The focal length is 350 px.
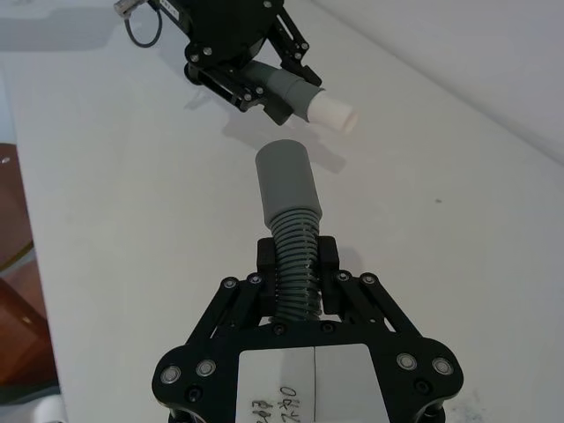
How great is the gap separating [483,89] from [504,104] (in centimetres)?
2.8

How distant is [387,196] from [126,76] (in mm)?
344

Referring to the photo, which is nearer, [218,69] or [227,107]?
[218,69]

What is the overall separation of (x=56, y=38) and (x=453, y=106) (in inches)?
20.82

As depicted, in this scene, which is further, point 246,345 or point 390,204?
point 390,204

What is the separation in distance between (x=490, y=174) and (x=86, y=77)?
46.5 centimetres

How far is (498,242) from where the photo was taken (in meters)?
0.28

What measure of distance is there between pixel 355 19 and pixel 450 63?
0.16 metres

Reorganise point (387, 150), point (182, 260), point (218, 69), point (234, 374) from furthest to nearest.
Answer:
point (387, 150) > point (182, 260) > point (218, 69) > point (234, 374)

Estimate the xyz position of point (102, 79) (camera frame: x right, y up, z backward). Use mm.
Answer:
(-221, 161, -419)

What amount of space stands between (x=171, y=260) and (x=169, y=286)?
2.3 cm

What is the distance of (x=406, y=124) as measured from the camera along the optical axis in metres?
0.36

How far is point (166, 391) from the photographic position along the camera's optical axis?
0.10 metres

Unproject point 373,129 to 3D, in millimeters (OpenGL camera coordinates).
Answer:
(92, 84, -358)

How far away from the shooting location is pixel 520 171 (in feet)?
1.05

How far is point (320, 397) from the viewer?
0.09 meters

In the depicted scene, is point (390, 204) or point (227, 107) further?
point (227, 107)

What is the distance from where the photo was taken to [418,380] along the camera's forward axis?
98 mm

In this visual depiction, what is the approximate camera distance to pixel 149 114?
1.239ft

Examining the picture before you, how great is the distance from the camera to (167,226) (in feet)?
0.95

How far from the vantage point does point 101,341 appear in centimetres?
23.0

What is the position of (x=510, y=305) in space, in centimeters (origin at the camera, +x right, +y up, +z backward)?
(16.1, -6.7, -24.4)

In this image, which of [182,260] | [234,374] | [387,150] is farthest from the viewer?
[387,150]
